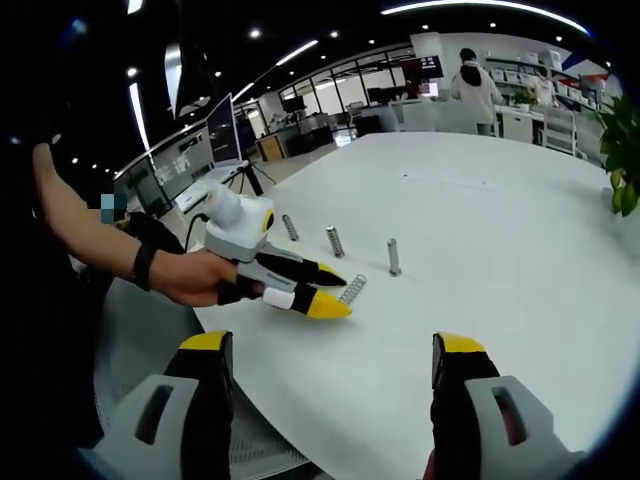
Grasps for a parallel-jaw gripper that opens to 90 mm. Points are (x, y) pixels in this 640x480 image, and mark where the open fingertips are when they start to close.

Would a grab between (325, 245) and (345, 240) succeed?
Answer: Yes

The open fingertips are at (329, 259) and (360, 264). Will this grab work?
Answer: No

